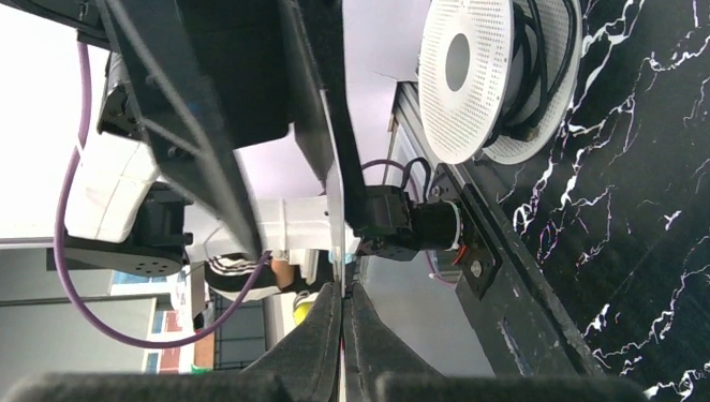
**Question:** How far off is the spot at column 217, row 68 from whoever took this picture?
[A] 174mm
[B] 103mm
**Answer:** A

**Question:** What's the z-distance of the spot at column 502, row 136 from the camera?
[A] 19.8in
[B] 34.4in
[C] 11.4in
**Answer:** A

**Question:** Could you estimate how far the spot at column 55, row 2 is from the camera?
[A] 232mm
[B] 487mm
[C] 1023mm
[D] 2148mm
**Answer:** A

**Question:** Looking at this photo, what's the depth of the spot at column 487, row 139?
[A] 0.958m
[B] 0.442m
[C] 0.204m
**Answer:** B

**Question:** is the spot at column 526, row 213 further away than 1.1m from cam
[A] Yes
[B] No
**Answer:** B

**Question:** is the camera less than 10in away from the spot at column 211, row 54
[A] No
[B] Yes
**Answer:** B

